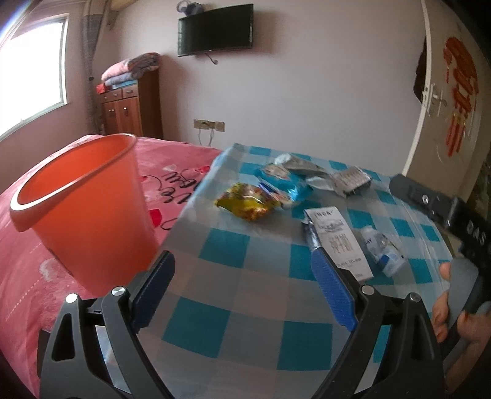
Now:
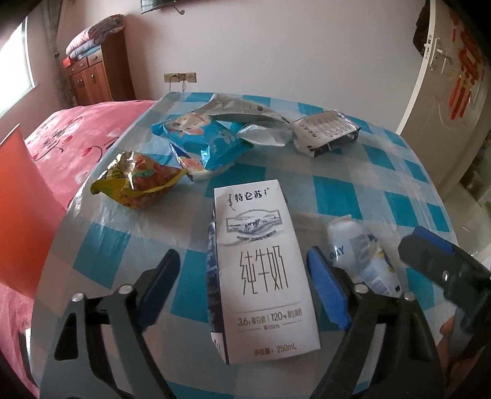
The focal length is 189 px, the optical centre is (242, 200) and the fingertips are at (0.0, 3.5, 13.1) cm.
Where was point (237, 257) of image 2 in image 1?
[327, 238]
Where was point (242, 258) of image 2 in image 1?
[329, 239]
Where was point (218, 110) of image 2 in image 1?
[295, 165]
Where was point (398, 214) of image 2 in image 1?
[400, 230]
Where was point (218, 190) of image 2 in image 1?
[307, 210]
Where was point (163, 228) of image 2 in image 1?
[272, 233]
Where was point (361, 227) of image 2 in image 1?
[378, 231]
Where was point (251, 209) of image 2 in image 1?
[327, 219]
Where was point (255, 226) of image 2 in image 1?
[331, 226]
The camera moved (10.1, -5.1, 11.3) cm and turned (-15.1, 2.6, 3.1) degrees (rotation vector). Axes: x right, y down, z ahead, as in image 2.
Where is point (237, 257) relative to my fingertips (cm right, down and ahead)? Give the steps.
Same point in image 1: (327, 238)
Lens distortion: too large to triangulate
Depth by eye ≈ 11.2 cm
Right of the camera = (x − centre x) × depth / focal length = (237 − 242) × 11.2 / 189 = -0.3 cm
Down from the camera = (y − centre y) × depth / focal length = (257 − 200) × 11.2 / 189 = 3.4 cm
From the fingertips = (right, down, depth) − fingertips = (-0.3, 3.4, 11.2) − (0.0, 3.5, 13.1) = (-0.3, -0.1, -1.9) cm
Would the fingertips close on that exact spot? yes
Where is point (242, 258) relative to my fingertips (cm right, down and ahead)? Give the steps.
Same point in image 1: (329, 239)
Lens distortion: too large to triangulate
Depth by eye ≈ 11.1 cm
Right of the camera = (x − centre x) × depth / focal length = (242 − 242) × 11.1 / 189 = 0.0 cm
Down from the camera = (y − centre y) × depth / focal length = (258 − 200) × 11.1 / 189 = 3.4 cm
From the fingertips = (right, down, depth) − fingertips = (0.0, 3.4, 11.1) − (0.0, 3.5, 13.1) = (0.0, -0.1, -2.0) cm
Would the fingertips close on that exact spot? yes
